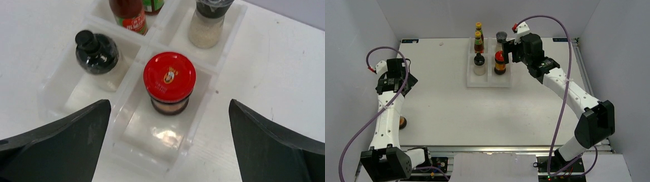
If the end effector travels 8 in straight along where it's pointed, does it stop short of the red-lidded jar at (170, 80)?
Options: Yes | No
No
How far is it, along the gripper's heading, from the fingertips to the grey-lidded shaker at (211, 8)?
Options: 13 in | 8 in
8 in
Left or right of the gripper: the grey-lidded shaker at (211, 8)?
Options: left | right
right
